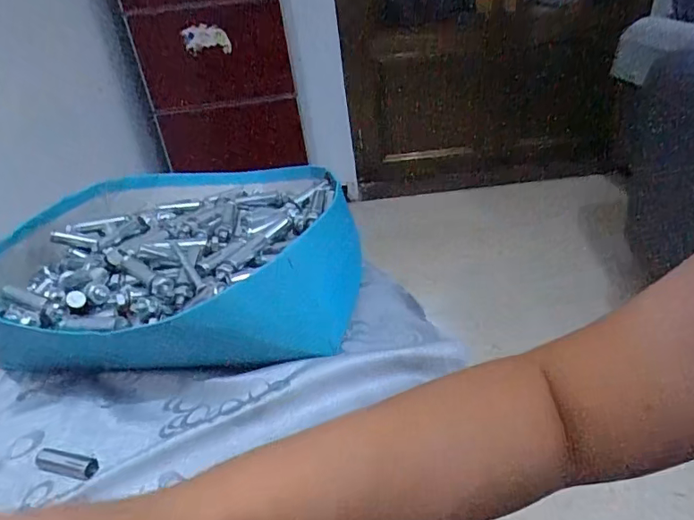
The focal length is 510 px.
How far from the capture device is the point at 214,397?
36.6 centimetres

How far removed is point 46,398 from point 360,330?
238mm

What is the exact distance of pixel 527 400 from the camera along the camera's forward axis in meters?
0.29

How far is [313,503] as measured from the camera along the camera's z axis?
21.5 cm

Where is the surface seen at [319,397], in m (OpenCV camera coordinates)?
(-0.018, 0.093, 0.349)

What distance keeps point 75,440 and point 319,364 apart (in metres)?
0.17

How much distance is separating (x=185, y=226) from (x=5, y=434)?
190 millimetres

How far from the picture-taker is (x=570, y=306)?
0.56m

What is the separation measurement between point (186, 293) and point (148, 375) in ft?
0.28

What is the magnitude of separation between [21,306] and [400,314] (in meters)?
0.28

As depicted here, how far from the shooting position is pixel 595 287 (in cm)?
55.0

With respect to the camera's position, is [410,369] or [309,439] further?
[410,369]

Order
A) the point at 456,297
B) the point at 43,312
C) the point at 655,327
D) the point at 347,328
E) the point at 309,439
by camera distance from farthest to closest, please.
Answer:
the point at 456,297
the point at 347,328
the point at 43,312
the point at 655,327
the point at 309,439

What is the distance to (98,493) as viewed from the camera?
306 millimetres

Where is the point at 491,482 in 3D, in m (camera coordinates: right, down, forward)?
(0.074, 0.113, 0.256)

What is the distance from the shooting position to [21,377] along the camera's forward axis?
16.65 inches

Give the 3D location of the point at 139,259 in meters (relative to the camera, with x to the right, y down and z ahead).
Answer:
(-0.148, 0.000, 0.378)

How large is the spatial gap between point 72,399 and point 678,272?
40.7 centimetres

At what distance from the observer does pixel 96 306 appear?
1.175 ft

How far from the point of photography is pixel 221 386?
1.214 feet

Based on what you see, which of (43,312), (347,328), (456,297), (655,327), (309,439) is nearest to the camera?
(309,439)

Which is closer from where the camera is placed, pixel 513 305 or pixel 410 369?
pixel 410 369

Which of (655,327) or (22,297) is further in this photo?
(22,297)
